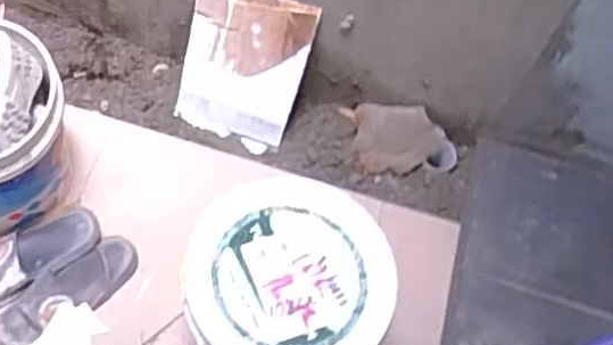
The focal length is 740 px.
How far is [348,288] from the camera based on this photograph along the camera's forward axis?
1.102 meters

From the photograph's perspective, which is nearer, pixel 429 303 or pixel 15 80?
pixel 15 80

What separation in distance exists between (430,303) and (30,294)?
748 millimetres

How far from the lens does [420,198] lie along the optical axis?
1.651 metres

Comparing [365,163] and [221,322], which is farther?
[365,163]

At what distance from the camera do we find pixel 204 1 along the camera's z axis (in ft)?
4.752

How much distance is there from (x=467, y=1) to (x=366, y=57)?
0.838 ft

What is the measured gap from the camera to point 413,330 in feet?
4.680

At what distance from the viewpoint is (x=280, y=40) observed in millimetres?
1484

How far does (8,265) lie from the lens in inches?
52.51

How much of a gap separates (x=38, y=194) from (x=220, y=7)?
506 mm

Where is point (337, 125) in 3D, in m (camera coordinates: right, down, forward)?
(0.065, -0.103, 1.647)

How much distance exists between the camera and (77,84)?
163.2cm

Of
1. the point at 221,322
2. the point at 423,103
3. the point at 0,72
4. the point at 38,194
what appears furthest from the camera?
the point at 423,103

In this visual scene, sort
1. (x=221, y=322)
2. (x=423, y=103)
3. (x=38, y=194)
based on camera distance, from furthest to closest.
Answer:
(x=423, y=103) > (x=38, y=194) > (x=221, y=322)

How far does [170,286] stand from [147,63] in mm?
544

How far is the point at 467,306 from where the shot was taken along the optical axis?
147.7 cm

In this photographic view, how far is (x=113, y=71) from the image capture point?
1.655 metres

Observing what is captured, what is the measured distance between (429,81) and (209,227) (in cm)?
61.9

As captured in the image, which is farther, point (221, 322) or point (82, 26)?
point (82, 26)

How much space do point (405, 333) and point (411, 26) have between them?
563mm

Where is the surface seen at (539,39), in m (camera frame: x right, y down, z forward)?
(0.404, -0.235, 1.348)

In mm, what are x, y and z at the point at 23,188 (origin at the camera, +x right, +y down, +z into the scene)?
(-496, 30, 1262)
